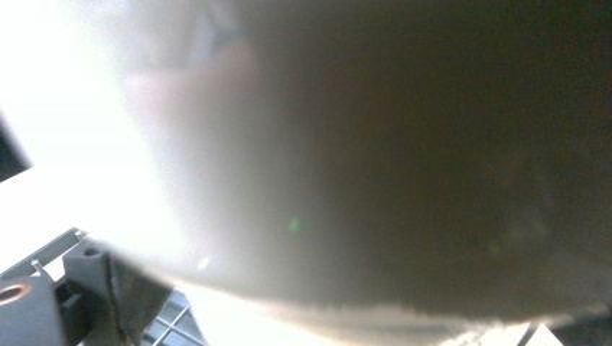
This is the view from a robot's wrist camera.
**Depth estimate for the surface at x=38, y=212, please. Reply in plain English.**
Measured from the camera, the surface at x=38, y=212 is 34.6 cm away.

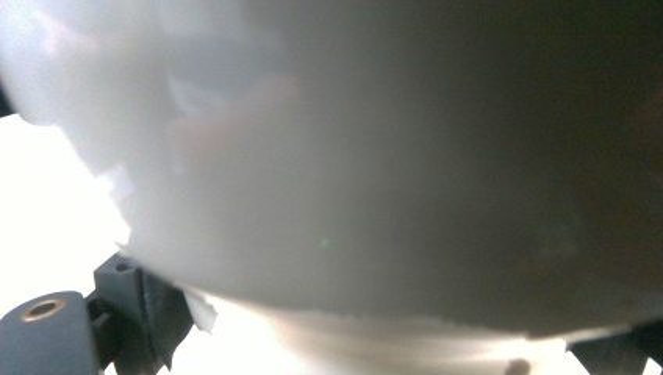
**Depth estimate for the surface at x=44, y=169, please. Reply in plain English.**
Measured from the camera, the surface at x=44, y=169 is 34.7 cm away.

